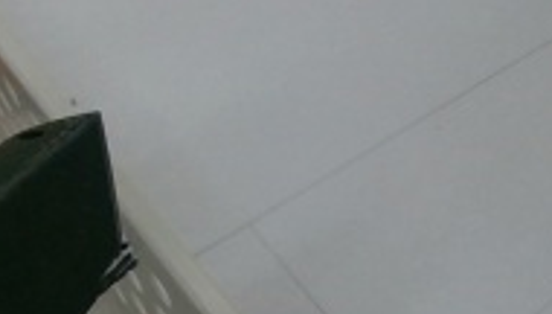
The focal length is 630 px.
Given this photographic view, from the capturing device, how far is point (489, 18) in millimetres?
316

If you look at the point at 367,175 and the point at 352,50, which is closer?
the point at 367,175

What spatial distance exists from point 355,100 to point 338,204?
0.056m

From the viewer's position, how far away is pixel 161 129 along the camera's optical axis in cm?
26.4

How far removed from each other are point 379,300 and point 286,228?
1.74 inches

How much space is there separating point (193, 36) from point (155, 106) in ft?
0.149

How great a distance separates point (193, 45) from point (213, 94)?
32 millimetres

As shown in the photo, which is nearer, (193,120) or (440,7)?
(193,120)

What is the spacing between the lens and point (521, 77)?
0.292 meters

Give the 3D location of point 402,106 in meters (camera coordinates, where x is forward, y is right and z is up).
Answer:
(0.277, 0.056, 0.022)

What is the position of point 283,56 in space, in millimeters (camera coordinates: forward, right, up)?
(292, 4, 45)

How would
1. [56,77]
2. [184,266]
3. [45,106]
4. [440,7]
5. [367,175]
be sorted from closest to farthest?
1. [184,266]
2. [45,106]
3. [367,175]
4. [56,77]
5. [440,7]

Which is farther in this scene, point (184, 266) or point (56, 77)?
point (56, 77)

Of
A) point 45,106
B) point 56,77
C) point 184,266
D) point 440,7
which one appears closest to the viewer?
point 184,266

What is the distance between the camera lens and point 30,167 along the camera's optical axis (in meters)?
0.082

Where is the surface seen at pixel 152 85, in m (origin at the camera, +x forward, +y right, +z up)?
(0.278, -0.052, 0.030)

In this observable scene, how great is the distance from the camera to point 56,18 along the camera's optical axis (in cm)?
30.2

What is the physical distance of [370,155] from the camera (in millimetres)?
259

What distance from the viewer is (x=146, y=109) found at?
27.0 cm

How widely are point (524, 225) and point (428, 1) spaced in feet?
0.440

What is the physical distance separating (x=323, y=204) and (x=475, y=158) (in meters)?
0.070

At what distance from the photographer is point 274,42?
298mm

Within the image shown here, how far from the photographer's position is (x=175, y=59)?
0.289 meters
